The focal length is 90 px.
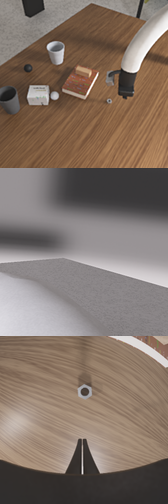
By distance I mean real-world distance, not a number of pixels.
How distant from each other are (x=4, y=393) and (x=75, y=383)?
158mm

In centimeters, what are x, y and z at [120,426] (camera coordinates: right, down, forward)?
(6.6, 1.1, 14.8)

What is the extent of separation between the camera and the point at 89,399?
0.13 meters

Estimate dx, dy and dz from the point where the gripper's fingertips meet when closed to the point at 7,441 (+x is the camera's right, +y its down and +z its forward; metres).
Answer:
(-0.213, 0.037, 0.074)

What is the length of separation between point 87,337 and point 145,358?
0.10 m

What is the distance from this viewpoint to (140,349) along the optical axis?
0.09 m

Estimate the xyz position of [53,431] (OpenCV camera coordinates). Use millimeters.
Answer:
(-55, 21, 156)

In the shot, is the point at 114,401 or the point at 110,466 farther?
the point at 110,466

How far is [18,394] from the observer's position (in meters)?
0.13

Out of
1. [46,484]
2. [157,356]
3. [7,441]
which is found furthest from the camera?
[7,441]

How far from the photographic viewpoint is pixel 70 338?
9.6cm

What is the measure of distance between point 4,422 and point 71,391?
0.616 feet

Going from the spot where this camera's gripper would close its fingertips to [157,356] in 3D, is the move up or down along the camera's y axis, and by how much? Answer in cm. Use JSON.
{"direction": "up", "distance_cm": 13.1}

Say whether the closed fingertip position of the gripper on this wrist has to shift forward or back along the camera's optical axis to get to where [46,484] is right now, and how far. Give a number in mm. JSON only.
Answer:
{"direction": "back", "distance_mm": 81}

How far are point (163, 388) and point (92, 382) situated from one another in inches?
5.67

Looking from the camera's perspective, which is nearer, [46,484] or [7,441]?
[46,484]

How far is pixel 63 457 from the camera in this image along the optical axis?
0.592ft

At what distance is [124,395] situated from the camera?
12.8 cm

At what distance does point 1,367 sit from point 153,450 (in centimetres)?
41.8

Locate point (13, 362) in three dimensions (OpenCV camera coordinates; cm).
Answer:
(-13.6, -11.2, 10.7)

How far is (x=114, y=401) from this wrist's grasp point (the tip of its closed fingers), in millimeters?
79

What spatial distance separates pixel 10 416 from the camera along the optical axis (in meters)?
0.15

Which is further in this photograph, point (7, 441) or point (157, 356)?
point (7, 441)

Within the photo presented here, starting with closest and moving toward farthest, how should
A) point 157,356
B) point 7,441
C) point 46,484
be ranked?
point 46,484 → point 157,356 → point 7,441

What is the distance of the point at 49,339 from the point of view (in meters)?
0.10

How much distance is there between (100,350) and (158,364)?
4.53 inches

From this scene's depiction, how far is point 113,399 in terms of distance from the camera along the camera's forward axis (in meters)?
0.13
